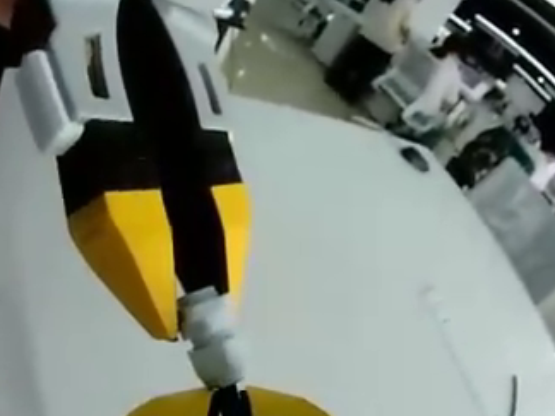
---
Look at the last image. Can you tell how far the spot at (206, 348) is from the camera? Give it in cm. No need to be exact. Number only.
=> 10
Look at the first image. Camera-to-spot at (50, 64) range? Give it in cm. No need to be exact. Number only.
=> 8
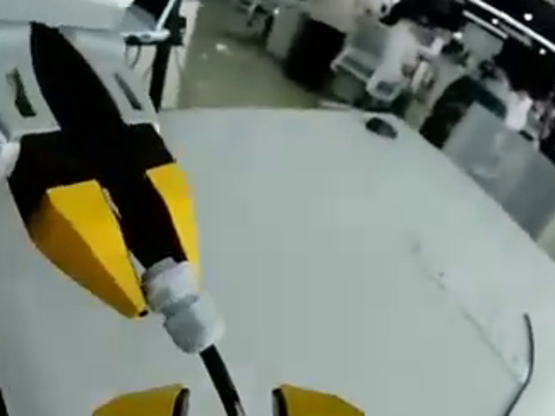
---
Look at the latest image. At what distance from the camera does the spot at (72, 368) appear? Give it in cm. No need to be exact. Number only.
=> 24
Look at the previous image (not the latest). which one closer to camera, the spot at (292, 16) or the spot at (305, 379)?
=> spot at (305, 379)
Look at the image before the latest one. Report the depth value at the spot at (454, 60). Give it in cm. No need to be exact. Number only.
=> 262
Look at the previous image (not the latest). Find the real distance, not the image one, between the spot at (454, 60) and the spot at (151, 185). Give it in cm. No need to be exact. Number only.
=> 321
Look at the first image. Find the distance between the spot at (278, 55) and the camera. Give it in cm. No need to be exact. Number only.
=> 350
